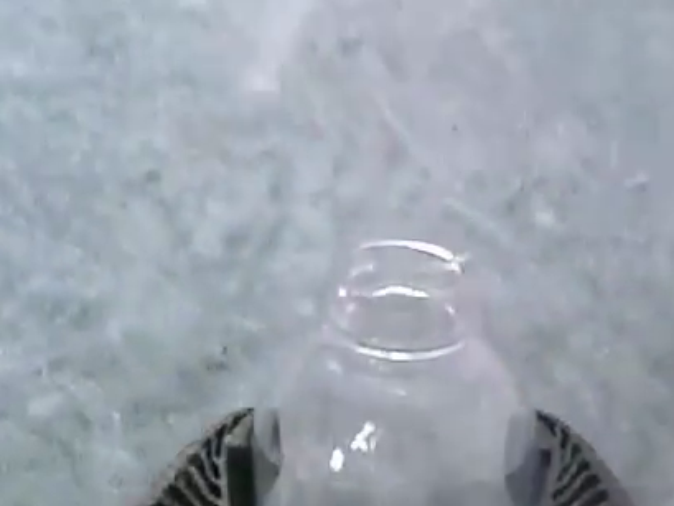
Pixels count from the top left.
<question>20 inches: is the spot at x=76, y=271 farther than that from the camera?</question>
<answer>No</answer>
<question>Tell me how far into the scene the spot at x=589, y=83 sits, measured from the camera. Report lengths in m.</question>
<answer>0.347 metres</answer>
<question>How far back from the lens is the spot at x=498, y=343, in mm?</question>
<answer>267 millimetres</answer>
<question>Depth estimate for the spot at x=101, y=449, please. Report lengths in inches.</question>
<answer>9.3 inches</answer>
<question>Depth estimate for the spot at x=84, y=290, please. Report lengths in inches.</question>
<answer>10.5 inches</answer>
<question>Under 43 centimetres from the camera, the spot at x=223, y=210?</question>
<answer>Yes</answer>
